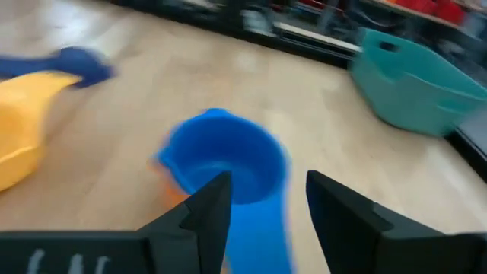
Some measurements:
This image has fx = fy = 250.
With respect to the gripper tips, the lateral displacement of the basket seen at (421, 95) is 21.9 cm to the right.
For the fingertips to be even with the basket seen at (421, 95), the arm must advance 22.1 cm.
